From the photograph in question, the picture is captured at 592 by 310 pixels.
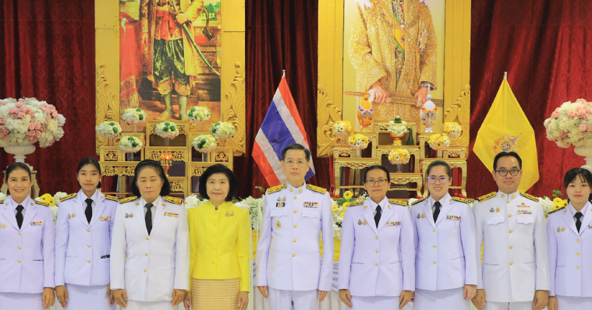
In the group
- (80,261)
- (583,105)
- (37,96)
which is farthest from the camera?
(37,96)

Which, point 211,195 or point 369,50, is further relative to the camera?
point 369,50

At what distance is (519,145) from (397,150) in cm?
132

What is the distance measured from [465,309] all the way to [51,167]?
6.71 metres

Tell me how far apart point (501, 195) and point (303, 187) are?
1.07 meters

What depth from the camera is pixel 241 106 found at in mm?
8132

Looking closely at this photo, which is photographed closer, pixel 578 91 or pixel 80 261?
pixel 80 261

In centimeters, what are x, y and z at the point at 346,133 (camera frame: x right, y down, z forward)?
(53, -22, 766)

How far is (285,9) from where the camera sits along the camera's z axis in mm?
9308

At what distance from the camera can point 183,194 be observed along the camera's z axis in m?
7.38

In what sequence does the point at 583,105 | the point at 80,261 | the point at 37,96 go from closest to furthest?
the point at 80,261 < the point at 583,105 < the point at 37,96

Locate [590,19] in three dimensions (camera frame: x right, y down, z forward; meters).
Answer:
(3.67, -1.68, 9.33)

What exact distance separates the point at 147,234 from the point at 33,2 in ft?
20.9

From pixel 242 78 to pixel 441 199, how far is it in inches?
181

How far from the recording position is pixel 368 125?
8063mm

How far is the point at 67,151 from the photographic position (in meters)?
9.20

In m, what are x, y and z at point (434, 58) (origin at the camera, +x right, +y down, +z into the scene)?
(1.55, -1.07, 8.26)

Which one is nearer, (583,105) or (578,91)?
(583,105)

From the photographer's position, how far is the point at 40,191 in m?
9.23

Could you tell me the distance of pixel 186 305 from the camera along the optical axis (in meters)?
3.81

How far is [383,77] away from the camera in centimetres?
816

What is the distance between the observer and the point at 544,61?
9372mm

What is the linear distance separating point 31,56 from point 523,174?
606 centimetres
